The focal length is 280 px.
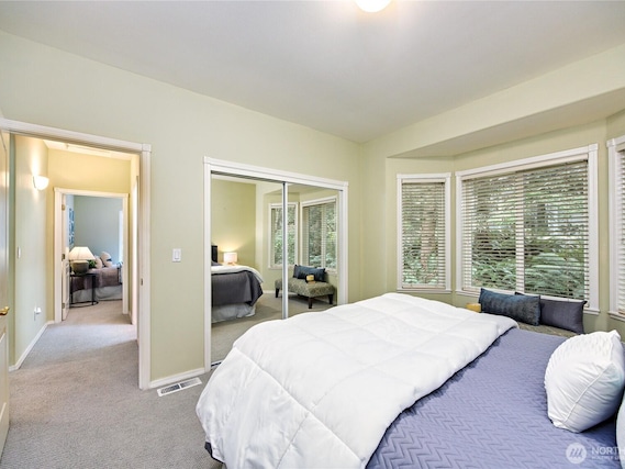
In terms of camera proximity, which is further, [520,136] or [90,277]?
[90,277]

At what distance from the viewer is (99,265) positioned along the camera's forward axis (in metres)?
6.43

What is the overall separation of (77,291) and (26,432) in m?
4.44

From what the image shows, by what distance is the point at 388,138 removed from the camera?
3811mm

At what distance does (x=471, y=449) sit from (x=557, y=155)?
3.21 m

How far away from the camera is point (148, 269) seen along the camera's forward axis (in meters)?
2.50

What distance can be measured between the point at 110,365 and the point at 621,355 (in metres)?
3.89

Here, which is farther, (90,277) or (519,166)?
(90,277)

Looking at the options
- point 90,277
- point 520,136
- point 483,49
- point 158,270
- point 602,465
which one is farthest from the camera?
point 90,277

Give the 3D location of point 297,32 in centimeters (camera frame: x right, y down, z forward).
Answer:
(-10, -139, 193)

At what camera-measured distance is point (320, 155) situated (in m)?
3.76

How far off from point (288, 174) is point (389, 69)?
156 cm

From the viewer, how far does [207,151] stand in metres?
2.83

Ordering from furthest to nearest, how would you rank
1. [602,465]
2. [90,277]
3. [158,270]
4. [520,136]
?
[90,277]
[520,136]
[158,270]
[602,465]

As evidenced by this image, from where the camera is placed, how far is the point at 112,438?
188 cm

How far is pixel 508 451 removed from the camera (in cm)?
82

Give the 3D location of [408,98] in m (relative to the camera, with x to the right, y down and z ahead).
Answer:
(0.97, -1.38, 2.83)

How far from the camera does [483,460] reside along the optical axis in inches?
31.2

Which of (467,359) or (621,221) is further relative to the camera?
(621,221)

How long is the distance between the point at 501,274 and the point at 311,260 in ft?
7.72

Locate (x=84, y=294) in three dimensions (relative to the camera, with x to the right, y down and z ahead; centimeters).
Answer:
(-455, 120, 565)

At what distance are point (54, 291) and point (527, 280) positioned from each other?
6487 mm

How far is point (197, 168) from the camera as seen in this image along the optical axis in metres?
2.76
